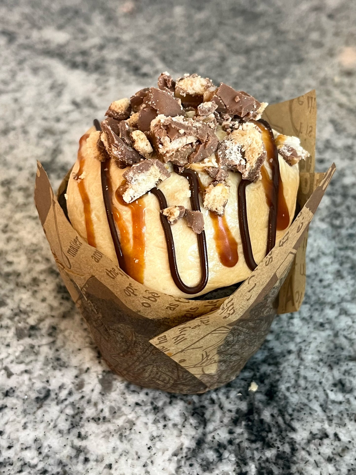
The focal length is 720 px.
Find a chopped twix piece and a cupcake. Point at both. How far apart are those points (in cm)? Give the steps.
Chopped twix piece: at (182, 139), depth ~ 20.5 cm
Cupcake: at (185, 184), depth ~ 21.0 cm
Gap across the image ~ 1.2 cm
Depth gap = 21.0 - 20.5 = 0.5 cm
Straight-line distance = sqrt(gap across the image**2 + depth gap**2) = sqrt(1.2**2 + 0.5**2) = 1.3 cm
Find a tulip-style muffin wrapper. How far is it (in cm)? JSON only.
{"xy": [174, 321], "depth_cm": 21.4}
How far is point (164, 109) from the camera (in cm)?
21.0
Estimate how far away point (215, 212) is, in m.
0.209
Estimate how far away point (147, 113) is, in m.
0.212
